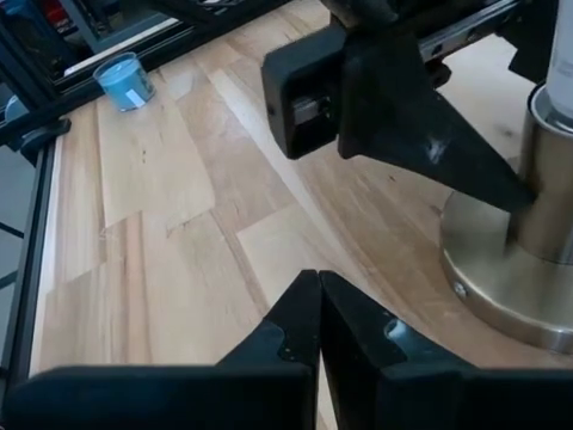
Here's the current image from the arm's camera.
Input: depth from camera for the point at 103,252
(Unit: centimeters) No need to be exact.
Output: The depth is 27 cm.
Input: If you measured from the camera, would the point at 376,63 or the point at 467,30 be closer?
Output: The point at 376,63, by the look of it.
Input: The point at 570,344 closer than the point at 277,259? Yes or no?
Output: Yes.
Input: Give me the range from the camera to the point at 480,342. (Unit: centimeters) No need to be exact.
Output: I'd say 16 cm.
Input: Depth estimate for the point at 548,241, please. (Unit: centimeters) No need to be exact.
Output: Around 15 cm.
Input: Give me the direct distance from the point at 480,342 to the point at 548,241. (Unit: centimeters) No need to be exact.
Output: I get 5 cm.
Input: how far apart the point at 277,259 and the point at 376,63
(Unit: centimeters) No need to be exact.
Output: Somewhere around 11 cm.
